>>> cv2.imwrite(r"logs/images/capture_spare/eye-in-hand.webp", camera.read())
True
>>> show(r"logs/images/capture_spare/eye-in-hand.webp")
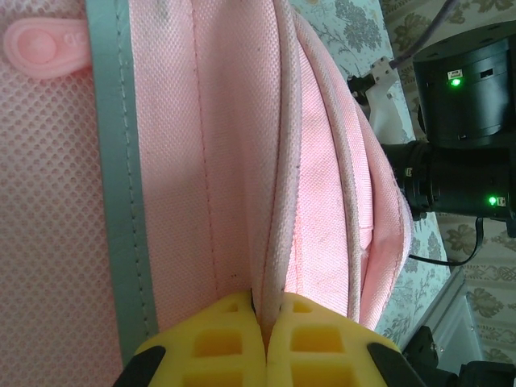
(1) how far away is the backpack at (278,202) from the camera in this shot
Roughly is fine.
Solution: 80mm
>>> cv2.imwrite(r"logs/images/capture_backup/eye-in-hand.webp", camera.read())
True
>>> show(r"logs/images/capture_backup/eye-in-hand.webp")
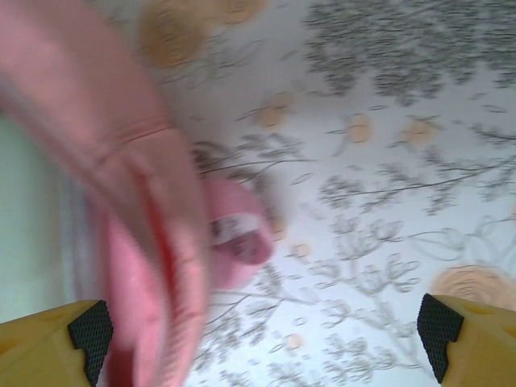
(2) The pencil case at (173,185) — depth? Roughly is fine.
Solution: 131mm
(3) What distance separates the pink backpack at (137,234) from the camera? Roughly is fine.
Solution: 119mm
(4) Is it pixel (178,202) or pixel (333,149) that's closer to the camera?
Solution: pixel (178,202)
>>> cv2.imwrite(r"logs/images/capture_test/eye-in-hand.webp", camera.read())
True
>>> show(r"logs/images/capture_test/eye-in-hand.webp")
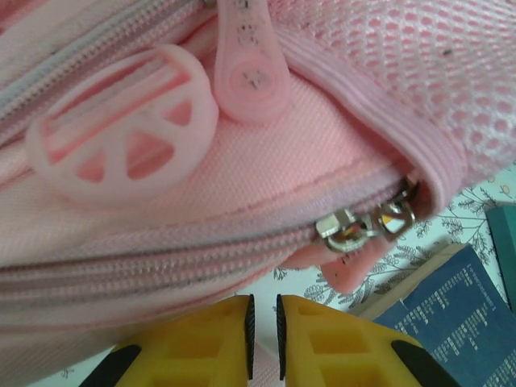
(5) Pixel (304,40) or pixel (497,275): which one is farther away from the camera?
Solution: pixel (497,275)
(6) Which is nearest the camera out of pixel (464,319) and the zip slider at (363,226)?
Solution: the zip slider at (363,226)
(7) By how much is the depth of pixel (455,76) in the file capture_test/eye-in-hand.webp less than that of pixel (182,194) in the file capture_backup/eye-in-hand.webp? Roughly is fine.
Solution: 71mm
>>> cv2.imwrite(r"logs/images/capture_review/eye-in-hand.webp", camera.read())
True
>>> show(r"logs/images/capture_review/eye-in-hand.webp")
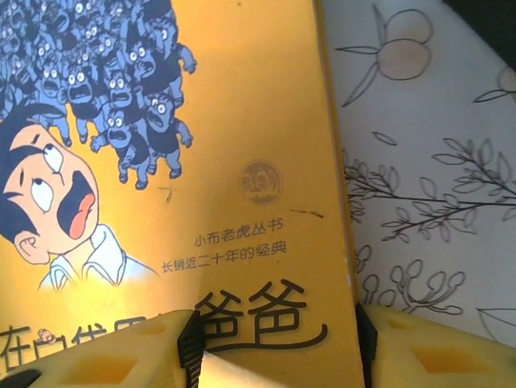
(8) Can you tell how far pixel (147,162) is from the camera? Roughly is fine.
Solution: 96mm
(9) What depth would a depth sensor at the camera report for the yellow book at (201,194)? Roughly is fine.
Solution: 92mm
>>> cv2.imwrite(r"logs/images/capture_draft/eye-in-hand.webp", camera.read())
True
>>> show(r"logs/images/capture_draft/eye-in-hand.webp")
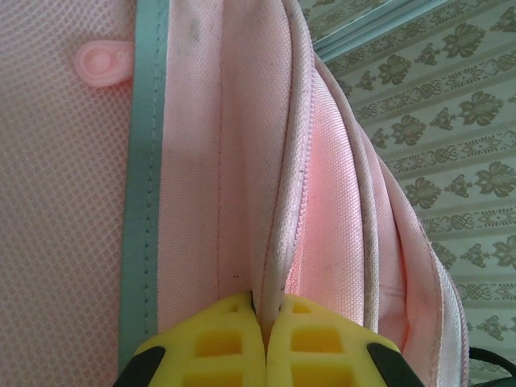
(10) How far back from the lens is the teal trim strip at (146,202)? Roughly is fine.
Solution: 97mm
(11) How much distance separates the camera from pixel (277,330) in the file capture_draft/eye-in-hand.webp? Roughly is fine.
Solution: 68mm
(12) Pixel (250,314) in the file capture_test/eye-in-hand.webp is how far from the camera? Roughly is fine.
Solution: 82mm
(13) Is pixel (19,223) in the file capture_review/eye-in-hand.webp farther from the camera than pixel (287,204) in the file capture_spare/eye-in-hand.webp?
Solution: yes
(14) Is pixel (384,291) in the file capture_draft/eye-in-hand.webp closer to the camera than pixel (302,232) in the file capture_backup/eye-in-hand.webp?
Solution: yes
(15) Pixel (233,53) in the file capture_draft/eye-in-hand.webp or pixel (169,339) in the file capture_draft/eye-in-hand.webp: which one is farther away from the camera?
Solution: pixel (233,53) in the file capture_draft/eye-in-hand.webp
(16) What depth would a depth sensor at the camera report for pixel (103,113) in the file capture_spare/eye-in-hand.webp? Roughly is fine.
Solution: 93mm
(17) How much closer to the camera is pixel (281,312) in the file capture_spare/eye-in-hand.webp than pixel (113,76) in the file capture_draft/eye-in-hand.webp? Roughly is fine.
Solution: 20mm
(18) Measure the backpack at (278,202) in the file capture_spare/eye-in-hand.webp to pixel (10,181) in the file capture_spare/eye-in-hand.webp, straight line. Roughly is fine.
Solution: 74mm
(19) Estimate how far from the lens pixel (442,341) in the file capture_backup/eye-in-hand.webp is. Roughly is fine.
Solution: 83mm
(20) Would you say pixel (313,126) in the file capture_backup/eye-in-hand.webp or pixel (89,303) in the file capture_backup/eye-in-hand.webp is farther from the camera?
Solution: pixel (313,126) in the file capture_backup/eye-in-hand.webp
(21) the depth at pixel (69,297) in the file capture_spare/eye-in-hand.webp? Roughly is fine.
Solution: 93mm
